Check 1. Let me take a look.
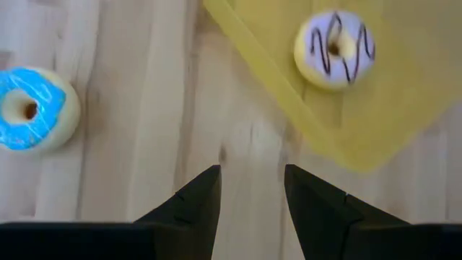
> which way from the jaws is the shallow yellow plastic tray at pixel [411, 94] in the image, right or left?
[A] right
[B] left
A
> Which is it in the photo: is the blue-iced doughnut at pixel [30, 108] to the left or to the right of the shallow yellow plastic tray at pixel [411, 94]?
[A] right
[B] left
B
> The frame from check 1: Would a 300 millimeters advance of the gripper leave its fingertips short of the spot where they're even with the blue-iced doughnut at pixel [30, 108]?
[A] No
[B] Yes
A
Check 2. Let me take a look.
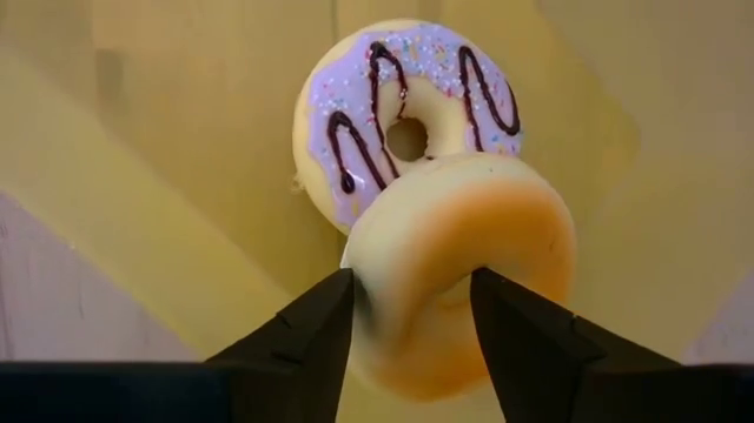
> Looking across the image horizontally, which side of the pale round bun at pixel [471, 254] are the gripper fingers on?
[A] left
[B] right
A
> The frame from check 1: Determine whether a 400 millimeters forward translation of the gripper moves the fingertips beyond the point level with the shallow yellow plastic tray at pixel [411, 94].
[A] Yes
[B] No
A
